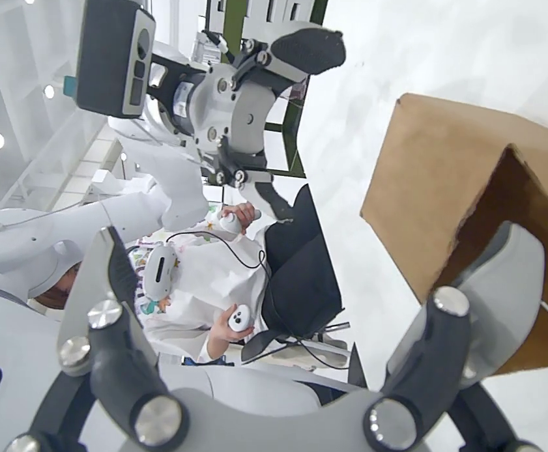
Question: Give the 3D distance separating the surface at (517, 322) and the surface at (330, 301). Reply in plain English.
Answer: ~28.3 in

Question: how far away is the surface at (138, 350) from the camera in this shot
Reply in plain English.
Answer: Roughly 3.0 in.

Question: Which is at a greater distance from the camera, the surface at (58, 232) or the surface at (330, 301)? Reply in plain English.
Answer: Looks like the surface at (330, 301).

Question: Of the surface at (421, 213) and the surface at (324, 194), which lies nearer to the camera? Reply in plain English.
Answer: The surface at (421, 213) is nearer.

Question: In this picture, how far from the camera is the surface at (517, 322)? Reply in plain English.
Answer: I'd estimate 2.8 in.

Question: dist the surface at (138, 350) to the surface at (58, 232)? Reply in plain English.
Answer: Approximately 20.3 in.

Question: How far from the camera would you say the surface at (229, 232) is? Reply in plain English.
Answer: I'd say 38.9 in.

